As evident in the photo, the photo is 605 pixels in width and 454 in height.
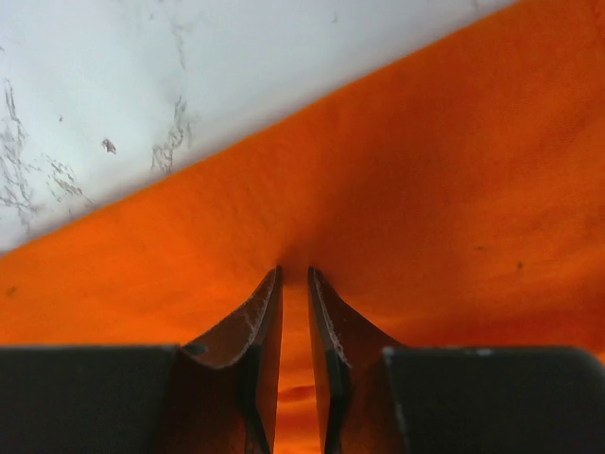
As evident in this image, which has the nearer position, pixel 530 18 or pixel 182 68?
pixel 530 18

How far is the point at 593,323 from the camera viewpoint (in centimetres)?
12.4

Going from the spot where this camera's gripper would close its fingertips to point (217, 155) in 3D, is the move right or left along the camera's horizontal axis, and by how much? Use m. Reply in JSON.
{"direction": "left", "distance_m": 0.029}

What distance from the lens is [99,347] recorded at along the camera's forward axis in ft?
0.113

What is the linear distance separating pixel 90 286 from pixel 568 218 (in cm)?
21.3

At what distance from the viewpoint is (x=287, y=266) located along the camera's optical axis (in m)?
0.153

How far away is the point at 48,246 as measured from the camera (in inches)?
7.46

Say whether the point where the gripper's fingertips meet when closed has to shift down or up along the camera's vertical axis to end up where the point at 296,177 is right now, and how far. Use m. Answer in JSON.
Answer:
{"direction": "up", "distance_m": 0.039}

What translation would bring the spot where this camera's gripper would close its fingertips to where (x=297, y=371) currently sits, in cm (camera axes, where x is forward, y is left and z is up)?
(2.3, 0.0, -4.6)

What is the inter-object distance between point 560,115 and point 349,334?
3.31 inches

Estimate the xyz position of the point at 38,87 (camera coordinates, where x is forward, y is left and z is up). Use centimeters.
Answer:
(16.0, 11.5, 6.2)

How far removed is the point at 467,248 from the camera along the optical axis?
0.126 m

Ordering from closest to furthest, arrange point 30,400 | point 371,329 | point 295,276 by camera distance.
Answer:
point 30,400 → point 371,329 → point 295,276

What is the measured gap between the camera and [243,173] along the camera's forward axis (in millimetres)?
139

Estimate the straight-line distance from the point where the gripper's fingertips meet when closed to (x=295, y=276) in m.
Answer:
0.005

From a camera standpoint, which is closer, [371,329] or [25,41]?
[371,329]

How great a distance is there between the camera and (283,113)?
0.128 meters

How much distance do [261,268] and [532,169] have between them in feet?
0.341

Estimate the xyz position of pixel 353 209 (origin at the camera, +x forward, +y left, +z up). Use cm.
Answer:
(13.2, -1.9, 0.7)

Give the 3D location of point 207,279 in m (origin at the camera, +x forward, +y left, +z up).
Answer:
(0.168, 0.042, -0.023)

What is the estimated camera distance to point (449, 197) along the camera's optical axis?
0.119m

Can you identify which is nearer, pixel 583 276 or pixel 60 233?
pixel 583 276

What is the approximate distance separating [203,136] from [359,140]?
0.061 m

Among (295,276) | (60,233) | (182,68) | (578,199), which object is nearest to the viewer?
(578,199)

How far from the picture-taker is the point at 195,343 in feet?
0.258

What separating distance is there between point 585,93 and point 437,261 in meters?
0.065
